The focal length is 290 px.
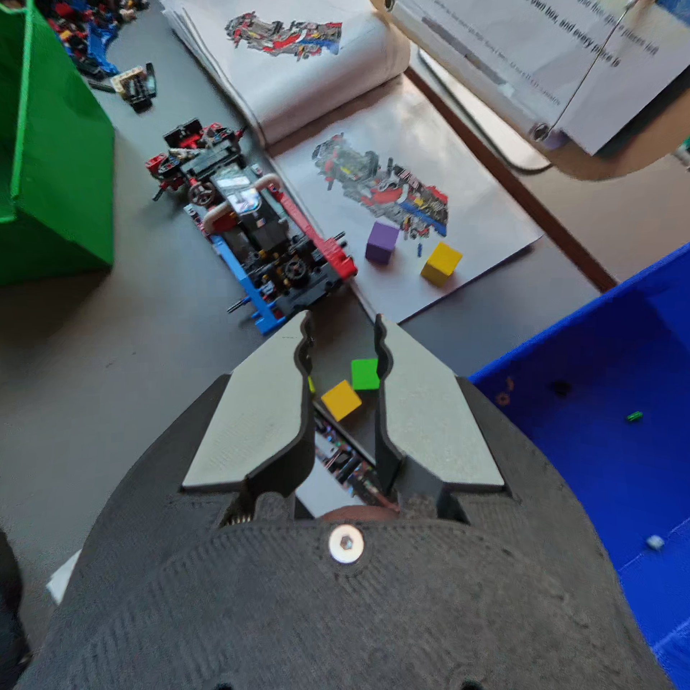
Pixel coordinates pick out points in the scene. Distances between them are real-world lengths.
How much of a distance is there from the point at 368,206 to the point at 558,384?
251 mm

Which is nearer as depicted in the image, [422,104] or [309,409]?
[309,409]

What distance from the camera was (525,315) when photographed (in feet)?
0.926

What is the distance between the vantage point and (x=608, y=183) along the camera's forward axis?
1.020 feet

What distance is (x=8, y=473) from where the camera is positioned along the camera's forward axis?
256 millimetres

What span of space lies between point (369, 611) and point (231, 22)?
0.549 metres

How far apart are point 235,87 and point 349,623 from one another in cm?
42.9

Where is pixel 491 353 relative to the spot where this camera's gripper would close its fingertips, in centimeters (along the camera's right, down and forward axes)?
(14.0, 2.2, 12.2)

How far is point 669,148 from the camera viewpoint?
0.209m

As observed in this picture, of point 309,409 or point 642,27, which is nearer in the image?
point 309,409

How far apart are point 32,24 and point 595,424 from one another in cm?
57.4

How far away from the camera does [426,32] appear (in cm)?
26.0

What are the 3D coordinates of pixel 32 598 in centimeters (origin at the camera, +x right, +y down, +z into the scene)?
(-25.3, 20.6, 23.5)

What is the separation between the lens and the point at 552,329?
175 millimetres

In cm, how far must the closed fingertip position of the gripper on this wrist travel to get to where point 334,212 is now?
19.7

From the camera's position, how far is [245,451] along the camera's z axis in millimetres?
70

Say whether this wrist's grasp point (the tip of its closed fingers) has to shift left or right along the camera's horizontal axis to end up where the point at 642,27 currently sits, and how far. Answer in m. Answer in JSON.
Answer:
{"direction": "right", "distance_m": 0.200}

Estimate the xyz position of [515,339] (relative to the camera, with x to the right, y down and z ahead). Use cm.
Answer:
(16.3, -0.5, 27.8)

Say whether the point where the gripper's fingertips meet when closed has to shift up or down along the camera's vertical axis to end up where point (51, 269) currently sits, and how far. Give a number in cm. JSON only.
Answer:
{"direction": "up", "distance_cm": 6.0}

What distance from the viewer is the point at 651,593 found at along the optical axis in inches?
8.21

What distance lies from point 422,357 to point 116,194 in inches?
15.38

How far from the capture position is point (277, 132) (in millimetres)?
309

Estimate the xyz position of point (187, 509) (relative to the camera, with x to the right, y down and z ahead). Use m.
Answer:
(-0.032, 0.033, 0.058)

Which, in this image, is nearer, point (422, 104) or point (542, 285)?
point (542, 285)

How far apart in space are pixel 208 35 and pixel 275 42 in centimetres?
8.4

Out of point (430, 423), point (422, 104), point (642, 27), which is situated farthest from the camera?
point (422, 104)

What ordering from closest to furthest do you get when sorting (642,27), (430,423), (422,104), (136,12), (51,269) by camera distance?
1. (430,423)
2. (642,27)
3. (51,269)
4. (422,104)
5. (136,12)
